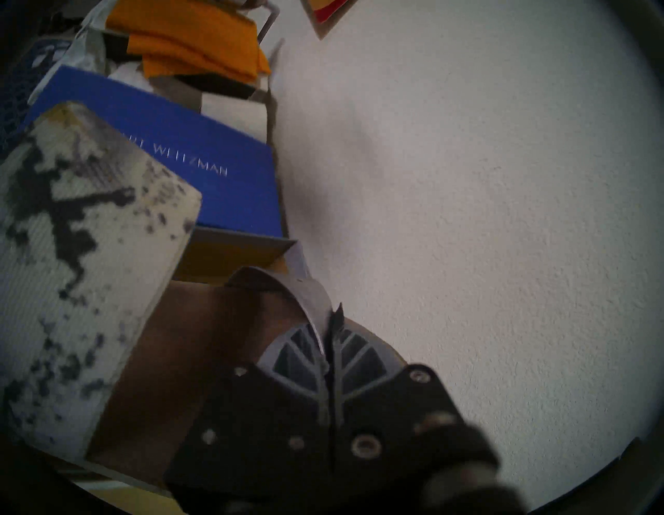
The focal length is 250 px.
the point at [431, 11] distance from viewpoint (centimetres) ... 25
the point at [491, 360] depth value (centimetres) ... 20
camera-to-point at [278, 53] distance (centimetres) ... 51
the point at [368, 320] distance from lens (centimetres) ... 29
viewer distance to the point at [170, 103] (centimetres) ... 28
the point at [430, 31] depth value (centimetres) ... 25
